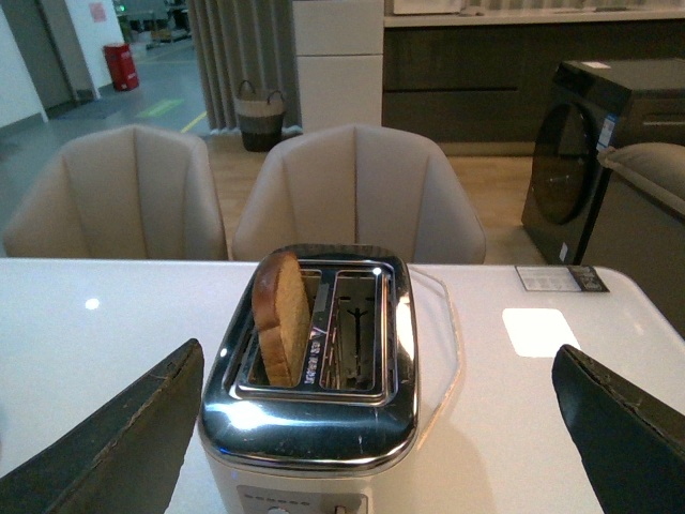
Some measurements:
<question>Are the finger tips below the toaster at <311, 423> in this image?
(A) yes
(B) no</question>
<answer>B</answer>
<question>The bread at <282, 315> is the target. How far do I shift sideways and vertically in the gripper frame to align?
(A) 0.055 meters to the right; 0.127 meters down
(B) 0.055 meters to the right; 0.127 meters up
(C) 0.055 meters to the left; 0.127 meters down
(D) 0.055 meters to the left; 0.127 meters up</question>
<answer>C</answer>
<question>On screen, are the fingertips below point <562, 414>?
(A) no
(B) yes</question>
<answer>A</answer>
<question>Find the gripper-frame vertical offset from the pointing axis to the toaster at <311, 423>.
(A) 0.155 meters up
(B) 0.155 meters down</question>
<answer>B</answer>
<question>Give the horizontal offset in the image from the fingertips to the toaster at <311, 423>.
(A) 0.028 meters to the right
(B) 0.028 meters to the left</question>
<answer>B</answer>
